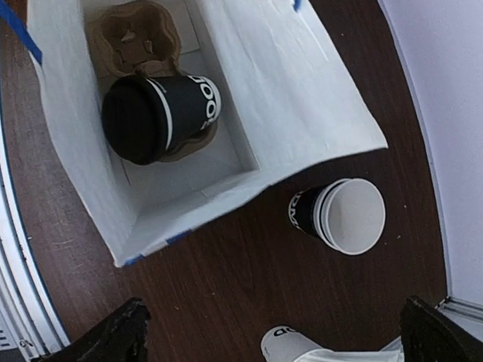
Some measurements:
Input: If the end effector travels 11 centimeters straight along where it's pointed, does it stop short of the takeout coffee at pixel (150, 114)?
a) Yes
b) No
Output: a) Yes
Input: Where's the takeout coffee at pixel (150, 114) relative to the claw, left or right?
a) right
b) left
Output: b) left
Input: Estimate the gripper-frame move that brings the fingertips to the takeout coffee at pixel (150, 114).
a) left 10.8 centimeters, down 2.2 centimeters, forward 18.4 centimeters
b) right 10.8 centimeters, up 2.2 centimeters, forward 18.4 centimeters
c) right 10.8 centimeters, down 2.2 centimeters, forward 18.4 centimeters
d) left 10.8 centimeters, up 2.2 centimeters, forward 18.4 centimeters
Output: d) left 10.8 centimeters, up 2.2 centimeters, forward 18.4 centimeters
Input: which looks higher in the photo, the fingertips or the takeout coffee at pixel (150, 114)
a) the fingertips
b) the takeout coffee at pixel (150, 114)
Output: b) the takeout coffee at pixel (150, 114)
